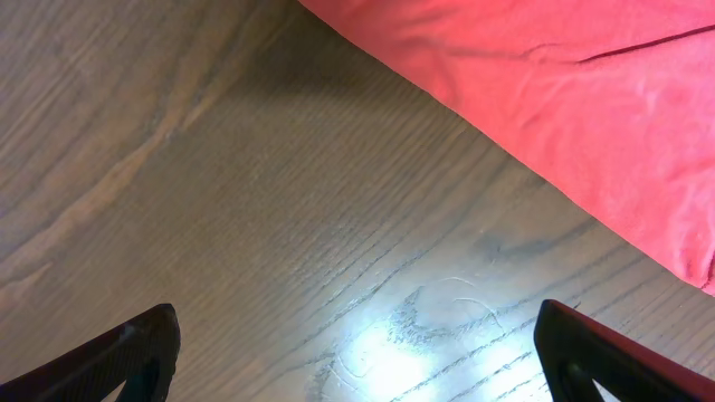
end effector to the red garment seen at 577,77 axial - 5.9in
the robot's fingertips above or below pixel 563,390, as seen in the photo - above
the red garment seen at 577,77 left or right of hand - right
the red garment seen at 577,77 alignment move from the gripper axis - 5.1in to the right / 1.9in up
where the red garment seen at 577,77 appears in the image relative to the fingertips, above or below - above
